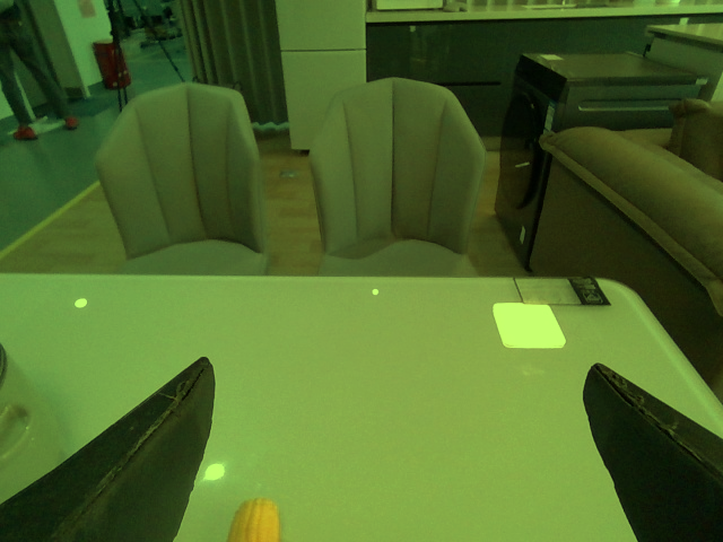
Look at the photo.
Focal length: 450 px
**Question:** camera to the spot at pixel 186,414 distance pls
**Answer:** Roughly 8.5 cm.

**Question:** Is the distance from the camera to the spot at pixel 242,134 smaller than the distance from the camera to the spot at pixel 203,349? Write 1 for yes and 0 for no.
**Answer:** 0

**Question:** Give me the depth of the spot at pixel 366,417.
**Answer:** Roughly 53.5 cm.

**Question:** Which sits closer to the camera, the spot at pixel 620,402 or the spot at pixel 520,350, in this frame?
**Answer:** The spot at pixel 620,402.

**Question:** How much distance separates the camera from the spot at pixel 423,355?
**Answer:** Roughly 62.6 cm.

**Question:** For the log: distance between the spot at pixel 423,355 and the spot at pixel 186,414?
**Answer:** Roughly 56.0 cm.

